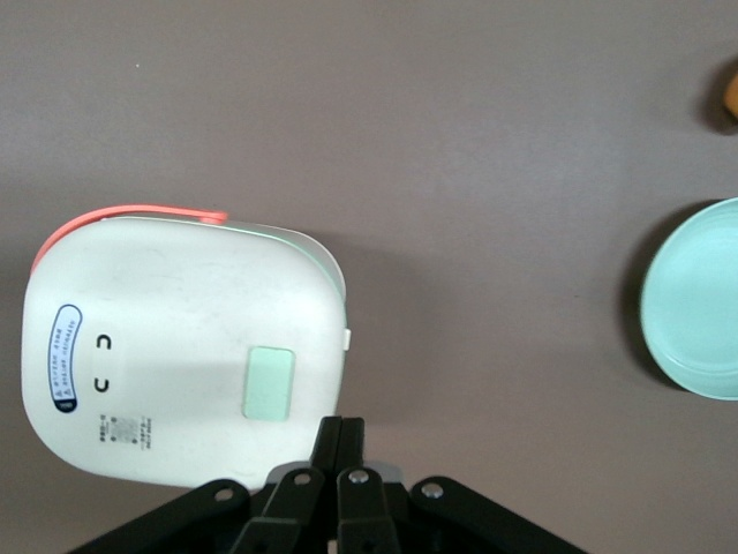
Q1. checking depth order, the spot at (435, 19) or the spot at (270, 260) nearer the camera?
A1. It's the spot at (270, 260).

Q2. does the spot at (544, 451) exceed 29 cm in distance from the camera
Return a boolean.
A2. True

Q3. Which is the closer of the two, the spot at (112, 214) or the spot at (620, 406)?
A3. Closer: the spot at (112, 214)

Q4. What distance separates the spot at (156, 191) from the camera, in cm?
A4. Roughly 40.9 cm from the viewpoint.

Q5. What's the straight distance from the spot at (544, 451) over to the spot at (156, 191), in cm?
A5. About 46.3 cm.

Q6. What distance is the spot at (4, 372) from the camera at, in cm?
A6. Somewhere near 42.7 cm.

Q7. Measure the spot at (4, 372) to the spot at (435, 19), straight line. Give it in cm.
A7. About 52.6 cm apart.

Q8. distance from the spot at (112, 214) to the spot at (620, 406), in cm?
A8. 48.6 cm or so.

